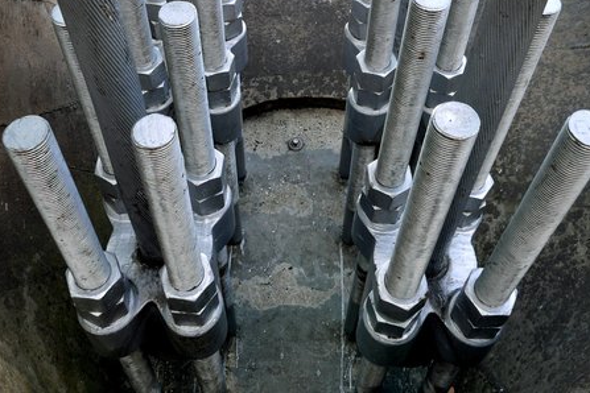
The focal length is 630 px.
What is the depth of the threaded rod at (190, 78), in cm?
99.8
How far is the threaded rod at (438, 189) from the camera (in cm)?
78.6
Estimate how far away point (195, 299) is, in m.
1.04
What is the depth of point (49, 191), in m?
0.81
